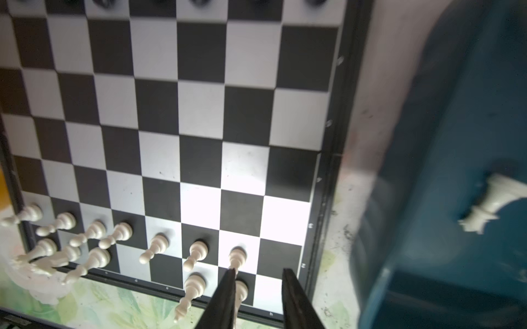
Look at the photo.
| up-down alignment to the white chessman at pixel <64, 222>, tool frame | 3.2 cm down. |
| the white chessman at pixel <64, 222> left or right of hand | Left. |
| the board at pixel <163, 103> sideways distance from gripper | 7.0 cm to the left. |
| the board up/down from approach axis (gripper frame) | 6.9 cm up. |
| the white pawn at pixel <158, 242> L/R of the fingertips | Left. |
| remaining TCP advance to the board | 8.8 cm. |
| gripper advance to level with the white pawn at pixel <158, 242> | 6.2 cm. |
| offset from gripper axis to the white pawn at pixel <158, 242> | 8.9 cm to the left, then 3.9 cm down. |
